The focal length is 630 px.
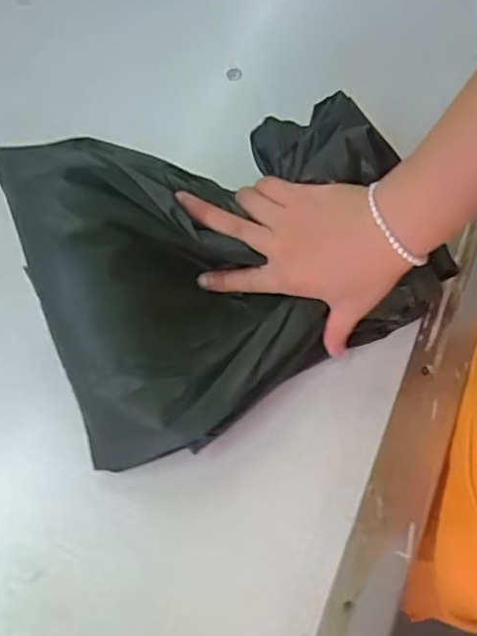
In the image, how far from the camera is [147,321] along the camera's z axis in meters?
0.42

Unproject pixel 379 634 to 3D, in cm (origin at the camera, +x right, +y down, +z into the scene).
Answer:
(10.0, 22.4, 44.6)

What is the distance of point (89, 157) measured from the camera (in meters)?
0.41

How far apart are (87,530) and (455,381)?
30.4 cm

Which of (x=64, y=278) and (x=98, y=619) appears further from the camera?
(x=98, y=619)

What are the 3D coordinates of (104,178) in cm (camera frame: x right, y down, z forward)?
(-8.6, -8.9, 40.3)

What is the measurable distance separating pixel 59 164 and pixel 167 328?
0.410 ft

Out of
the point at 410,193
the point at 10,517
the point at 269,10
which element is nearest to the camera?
the point at 410,193

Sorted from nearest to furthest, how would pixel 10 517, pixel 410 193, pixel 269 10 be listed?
pixel 410 193 < pixel 10 517 < pixel 269 10

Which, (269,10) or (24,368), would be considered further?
(269,10)

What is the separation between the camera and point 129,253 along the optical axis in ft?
1.35

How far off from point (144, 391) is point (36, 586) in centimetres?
16.5

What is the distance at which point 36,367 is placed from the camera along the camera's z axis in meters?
0.49

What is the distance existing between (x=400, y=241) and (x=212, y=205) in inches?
5.15

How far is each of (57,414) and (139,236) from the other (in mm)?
159

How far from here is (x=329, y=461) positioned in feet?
1.56

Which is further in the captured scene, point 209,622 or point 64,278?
point 209,622

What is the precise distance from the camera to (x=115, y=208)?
402 mm

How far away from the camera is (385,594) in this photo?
1.477 feet

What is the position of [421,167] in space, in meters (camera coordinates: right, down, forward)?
(0.109, -0.089, 0.369)

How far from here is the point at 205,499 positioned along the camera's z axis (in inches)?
18.27

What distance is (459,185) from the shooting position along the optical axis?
356 millimetres

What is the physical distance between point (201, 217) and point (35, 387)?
188mm
